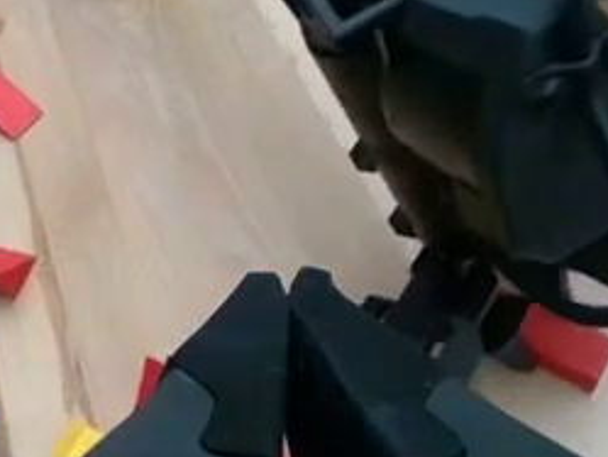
Relative to the camera, the spot at (533, 382) sits at a depth of 0.405 meters.
Relative to the camera, the spot at (255, 152) sits at a depth of 0.492 meters.
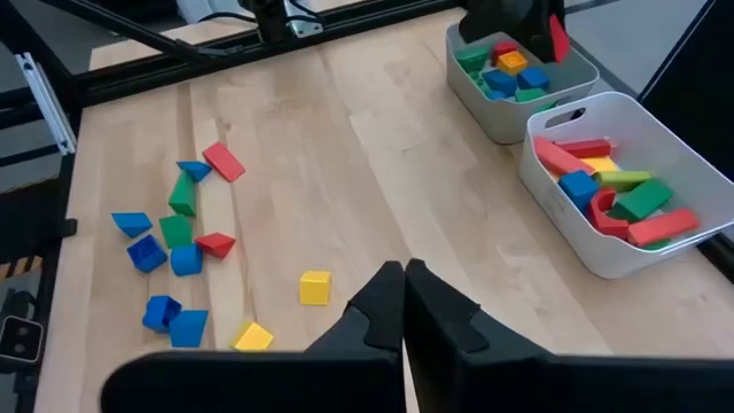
Relative to the camera, the spot at (556, 166) sits at a depth of 0.434 meters.
Relative to the camera, the spot at (213, 368) sits at a depth of 0.034 meters.
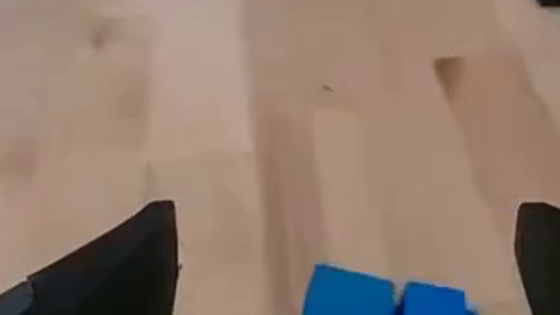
Relative to the camera, the spot at (328, 124) sits at a depth of 0.277 meters.
Relative to the camera, the spot at (553, 124) sits at a depth of 0.282 meters.
